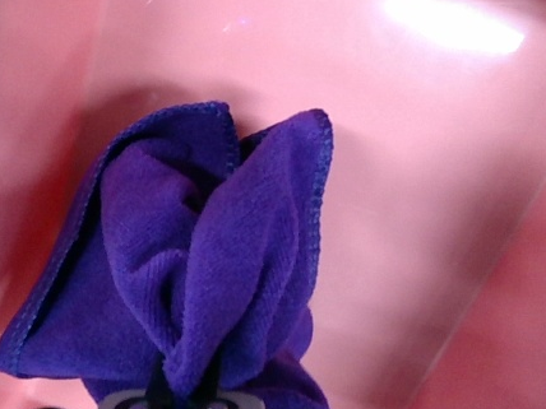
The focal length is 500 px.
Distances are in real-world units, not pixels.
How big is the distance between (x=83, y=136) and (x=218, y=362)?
5.20 inches

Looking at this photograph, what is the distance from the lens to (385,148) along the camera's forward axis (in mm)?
234

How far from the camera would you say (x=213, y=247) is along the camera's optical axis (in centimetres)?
13.9

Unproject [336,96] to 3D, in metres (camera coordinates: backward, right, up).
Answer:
(-0.223, 0.028, 0.049)

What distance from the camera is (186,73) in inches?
8.44

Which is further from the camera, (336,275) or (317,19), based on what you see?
(336,275)

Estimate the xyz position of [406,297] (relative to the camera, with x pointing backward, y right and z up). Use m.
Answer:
(-0.268, 0.069, -0.049)

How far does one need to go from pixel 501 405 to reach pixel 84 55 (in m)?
0.241

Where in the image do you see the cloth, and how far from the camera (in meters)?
[197, 254], 0.139 meters

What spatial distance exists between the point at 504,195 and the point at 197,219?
6.37 inches

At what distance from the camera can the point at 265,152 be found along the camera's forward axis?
162 mm

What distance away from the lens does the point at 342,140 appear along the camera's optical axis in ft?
0.760

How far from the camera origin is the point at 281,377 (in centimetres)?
16.5

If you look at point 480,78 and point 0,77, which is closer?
point 0,77

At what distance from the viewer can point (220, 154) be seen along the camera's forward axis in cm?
17.9

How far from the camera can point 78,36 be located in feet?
0.619

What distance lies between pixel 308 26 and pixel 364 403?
21.5 centimetres

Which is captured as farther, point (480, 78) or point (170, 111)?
point (480, 78)
